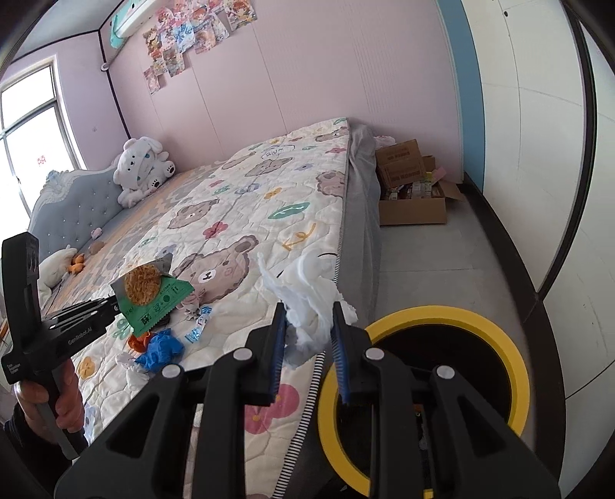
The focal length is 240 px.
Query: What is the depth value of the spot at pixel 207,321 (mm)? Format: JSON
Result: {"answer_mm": 352}
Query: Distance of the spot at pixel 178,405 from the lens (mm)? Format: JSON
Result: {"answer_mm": 50}
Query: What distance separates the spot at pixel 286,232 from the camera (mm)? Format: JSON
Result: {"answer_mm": 505}
